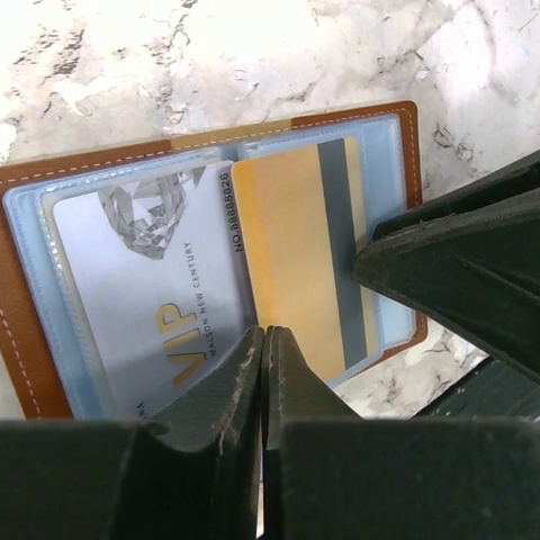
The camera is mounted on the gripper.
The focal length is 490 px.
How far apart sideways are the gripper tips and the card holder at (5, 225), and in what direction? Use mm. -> Around 66 mm left.
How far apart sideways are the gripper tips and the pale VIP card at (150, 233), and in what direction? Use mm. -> Around 34 mm left.
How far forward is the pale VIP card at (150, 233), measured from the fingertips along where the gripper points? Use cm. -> Something like 2.0 cm.
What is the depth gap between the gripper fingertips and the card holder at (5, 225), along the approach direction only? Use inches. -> Roughly 0.3 in ahead of the tips.
